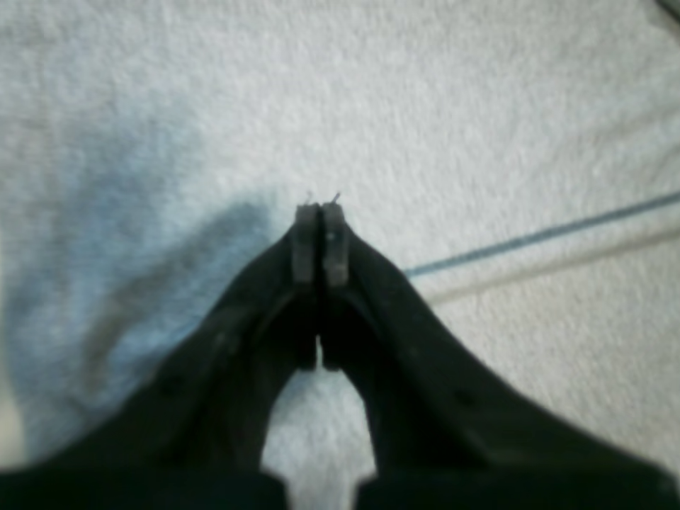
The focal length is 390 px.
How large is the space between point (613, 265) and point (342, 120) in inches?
6.88

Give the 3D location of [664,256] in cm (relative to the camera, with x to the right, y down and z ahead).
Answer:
(19.4, 0.1, 23.6)

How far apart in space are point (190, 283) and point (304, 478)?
102 mm

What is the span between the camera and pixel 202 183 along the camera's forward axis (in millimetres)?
172

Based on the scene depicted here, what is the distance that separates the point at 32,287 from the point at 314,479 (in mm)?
149

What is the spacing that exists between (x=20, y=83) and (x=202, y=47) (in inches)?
3.07

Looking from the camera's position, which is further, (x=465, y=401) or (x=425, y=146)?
(x=425, y=146)

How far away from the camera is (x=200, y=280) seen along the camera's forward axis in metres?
0.169

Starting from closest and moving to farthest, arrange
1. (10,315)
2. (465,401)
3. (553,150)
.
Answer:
(465,401) < (10,315) < (553,150)

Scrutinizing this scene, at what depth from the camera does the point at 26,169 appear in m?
0.157

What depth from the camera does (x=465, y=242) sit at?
20.3 centimetres

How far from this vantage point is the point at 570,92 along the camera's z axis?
22.2 centimetres

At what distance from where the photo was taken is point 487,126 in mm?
208

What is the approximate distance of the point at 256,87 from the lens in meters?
0.180

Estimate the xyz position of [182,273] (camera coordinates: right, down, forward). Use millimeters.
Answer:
(-70, 8, 167)

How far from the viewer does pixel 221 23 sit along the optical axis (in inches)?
6.96

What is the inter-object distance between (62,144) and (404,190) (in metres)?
0.156

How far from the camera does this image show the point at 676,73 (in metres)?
0.243

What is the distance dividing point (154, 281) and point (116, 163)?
0.054 meters

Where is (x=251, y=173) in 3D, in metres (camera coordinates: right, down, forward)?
(-0.041, -0.038, 0.178)

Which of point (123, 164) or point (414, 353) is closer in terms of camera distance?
point (414, 353)

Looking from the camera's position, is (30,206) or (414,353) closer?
(414,353)

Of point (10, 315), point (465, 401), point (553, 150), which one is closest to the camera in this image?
point (465, 401)
